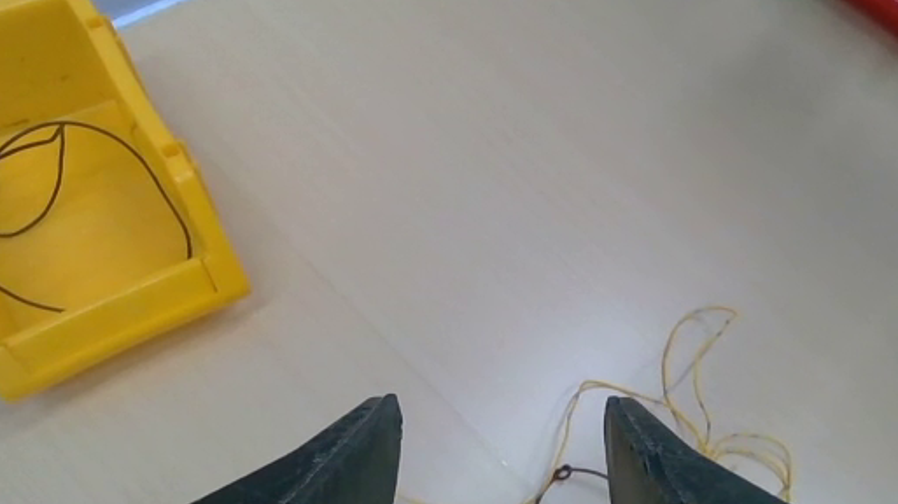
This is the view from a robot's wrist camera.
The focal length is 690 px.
[request] If we only count the gripper's forward direction, how far is the yellow bin at (97, 249) from the fingertips?
(A) 0.8 inches (B) 1.7 inches (C) 3.6 inches (D) 7.3 inches
[reply] (D) 7.3 inches
[request] How far do I need to slide sideways to line up with the yellow bin at (97, 249)?
(A) right by 9.0 inches (B) left by 9.0 inches
[reply] (B) left by 9.0 inches
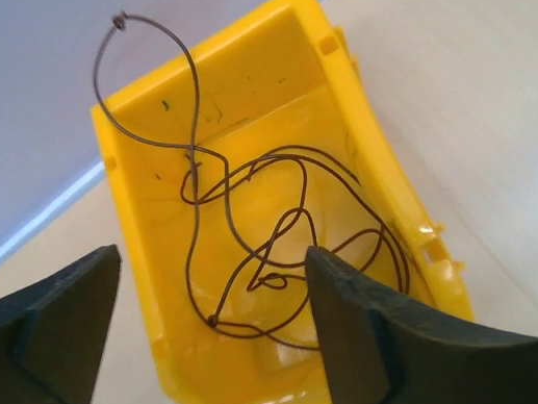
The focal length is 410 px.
[request] If we only count the gripper's forward direction, how far is the yellow bin at (279, 75) from the fingertips?
(A) 5.8 inches (B) 8.3 inches (C) 4.0 inches (D) 12.0 inches
[reply] (C) 4.0 inches
[request] How far do I need to slide sideways to line up with the yellow bin at (279, 75)?
(A) left by 1.3 inches (B) right by 1.3 inches
[reply] (B) right by 1.3 inches
